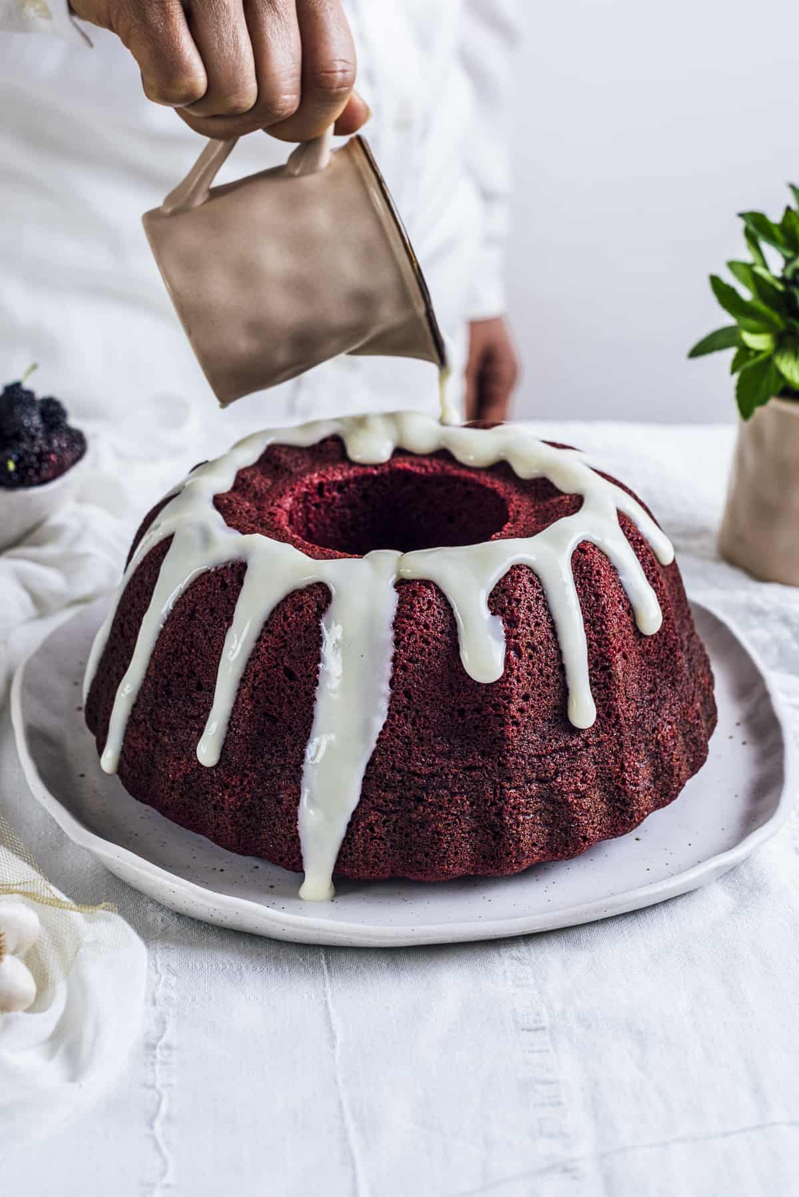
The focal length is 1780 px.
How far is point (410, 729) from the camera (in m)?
0.678
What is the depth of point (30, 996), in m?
0.614
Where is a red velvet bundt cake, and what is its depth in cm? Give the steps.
Position in the image: (403, 652)
Edge pixels: (96, 648), (709, 667)
Size in the image = √((709 - 96)² + (667 - 648)²) = 613 px
Actual size ≈ 24.0 cm
Distance from the camera = focal length × actual size / size in the image = 1780 × 24.0 / 613 = 69.7 cm
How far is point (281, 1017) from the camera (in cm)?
63.2
